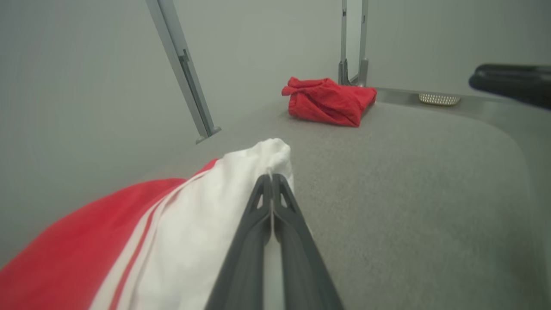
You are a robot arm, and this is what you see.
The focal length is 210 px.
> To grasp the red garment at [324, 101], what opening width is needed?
Just about 6.9 cm.
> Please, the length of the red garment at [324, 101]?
It measures roughly 15.9 cm.
